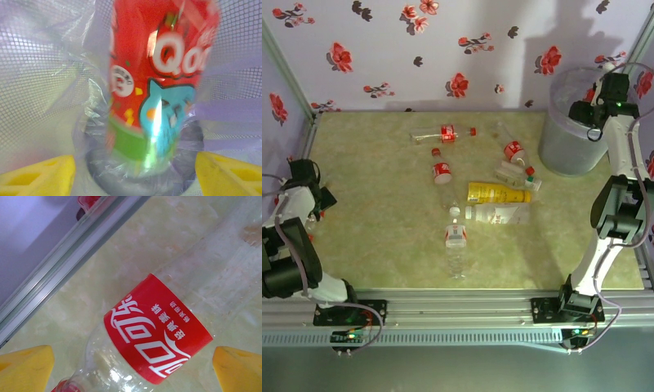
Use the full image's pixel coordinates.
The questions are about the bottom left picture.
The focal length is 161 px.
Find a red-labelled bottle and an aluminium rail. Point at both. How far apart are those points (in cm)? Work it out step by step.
Red-labelled bottle: pixel (159, 331), depth ≈ 8.8 cm
Aluminium rail: pixel (62, 265), depth ≈ 18.0 cm
Offset in the image plane ≈ 10.7 cm
Depth offset = 18.0 - 8.8 = 9.2 cm
Distance = sqrt(offset in the image plane^2 + depth offset^2) = sqrt(10.7^2 + 9.2^2) = 14.1 cm
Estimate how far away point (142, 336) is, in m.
0.089
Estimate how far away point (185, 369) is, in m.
0.144
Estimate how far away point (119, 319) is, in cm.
9.8
